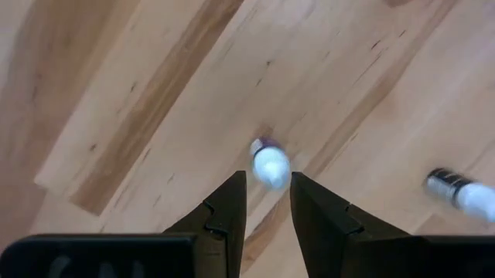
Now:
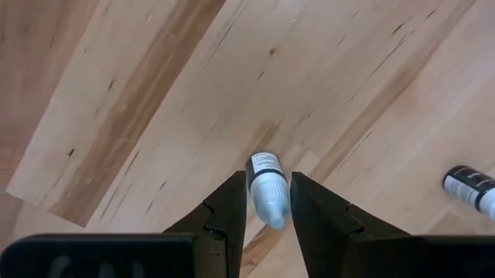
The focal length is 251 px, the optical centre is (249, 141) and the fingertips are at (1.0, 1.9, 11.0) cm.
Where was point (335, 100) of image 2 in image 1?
[323, 106]
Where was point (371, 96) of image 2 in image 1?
[355, 103]
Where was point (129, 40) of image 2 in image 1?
[149, 52]
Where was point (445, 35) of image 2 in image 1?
[416, 51]
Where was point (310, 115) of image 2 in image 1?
[302, 118]
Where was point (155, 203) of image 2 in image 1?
[162, 196]
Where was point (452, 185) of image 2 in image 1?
[434, 185]
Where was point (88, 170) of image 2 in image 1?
[107, 162]
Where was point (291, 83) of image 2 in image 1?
[284, 90]
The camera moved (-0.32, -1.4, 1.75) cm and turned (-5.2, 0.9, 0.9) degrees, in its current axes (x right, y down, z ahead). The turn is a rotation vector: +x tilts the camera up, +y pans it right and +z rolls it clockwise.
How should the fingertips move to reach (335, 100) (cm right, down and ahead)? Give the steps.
Same point in image 1: (323, 106)
Lens distortion: small
Corrected for the turn = (323, 106) rotated by (5.2, -0.9, -0.9) degrees = (319, 81)
Disparity in y = 81 − 100 = -19 px
Pixels from centre = 81 − 141 = -60 px
Depth = (focal length × move down − pixels from centre × move ahead) ÷ disparity = (251 × (-1.4) − (-60) × 1.75) ÷ (-19) = (-351.4 − (-105)) ÷ (-19) = -246.4 ÷ (-19) = 13.0 cm
Right of the camera = (x − centre x) × depth ÷ focal length = (335 − 249) × 13.0 ÷ 251 = 4.5 cm
Down from the camera = (y − centre y) × depth ÷ focal length = (100 − 141) × 13.0 ÷ 251 = -2.1 cm
From the fingertips = (right, down, depth) − fingertips = (4.5, -2.1, 13.0) − (1.0, 1.9, 11.0) = (3.5, -4.0, 2.0) cm
Is that point where the fingertips would close? no
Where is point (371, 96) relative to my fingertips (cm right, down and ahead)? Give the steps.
Same point in image 1: (355, 103)
Lens distortion: small
Corrected for the turn = (355, 103) rotated by (5.2, -0.9, -0.9) degrees = (351, 78)
Disparity in x = 351 − 371 = -20 px
Pixels from centre = 351 − 249 = 102 px
Depth = (focal length × move right − pixels from centre × move ahead) ÷ disparity = (251 × (-0.32) − 102 × 1.75) ÷ (-20) = (-80.32 − 178.5) ÷ (-20) = -258.82 ÷ (-20) = 12.9 cm
Right of the camera = (x − centre x) × depth ÷ focal length = (371 − 249) × 12.9 ÷ 251 = 6.3 cm
Down from the camera = (y − centre y) × depth ÷ focal length = (96 − 141) × 12.9 ÷ 251 = -2.3 cm
From the fingertips = (right, down, depth) − fingertips = (6.3, -2.3, 12.9) − (1.0, 1.9, 11.0) = (5.3, -4.2, 1.9) cm
Is that point where the fingertips would close? no
